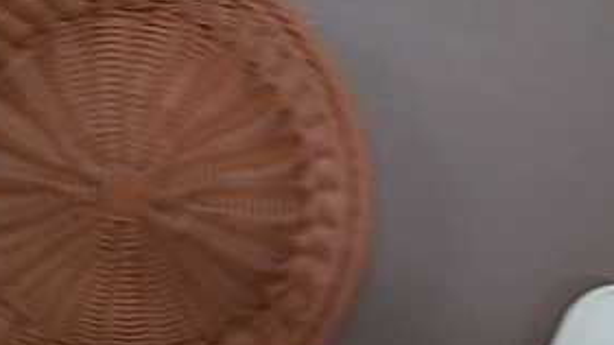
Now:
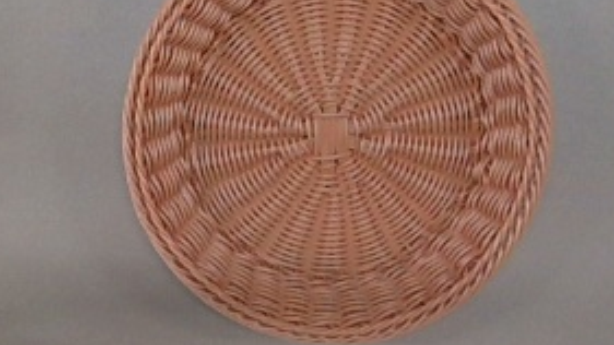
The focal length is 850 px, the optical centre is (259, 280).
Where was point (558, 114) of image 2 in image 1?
[385, 264]
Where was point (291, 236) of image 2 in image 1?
[46, 286]
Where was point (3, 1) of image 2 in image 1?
out of view
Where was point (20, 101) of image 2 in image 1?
out of view
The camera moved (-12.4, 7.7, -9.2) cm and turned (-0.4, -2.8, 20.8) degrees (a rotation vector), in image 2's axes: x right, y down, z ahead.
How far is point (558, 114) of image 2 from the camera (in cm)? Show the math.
Match in image 1: (385, 264)
Lens distortion: small
Without the rotation = (385, 264) rotated by (0.4, 2.8, -20.8) degrees = (412, 206)
Parallax in x = 412 − 558 = -146 px
Pixels from centre = 412 − 259 = 153 px
Depth = (focal length × move right − pixels from centre × move ahead) ÷ parallax = (850 × (-12.4) − 153 × (-9.2)) ÷ (-146) = (-10540 − (-1407.6)) ÷ (-146) = -9132.4 ÷ (-146) = 62.6 cm
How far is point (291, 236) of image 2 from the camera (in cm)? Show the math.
Match in image 1: (46, 286)
Lens distortion: small
Without the rotation = (46, 286) rotated by (0.4, 2.8, -20.8) degrees = (104, 347)
Parallax in x = 104 − 291 = -187 px
Pixels from centre = 104 − 259 = -155 px
Depth = (focal length × move right − pixels from centre × move ahead) ÷ parallax = (850 × (-12.4) − (-155) × (-9.2)) ÷ (-187) = (-10540 − 1426) ÷ (-187) = -11966 ÷ (-187) = 64.0 cm
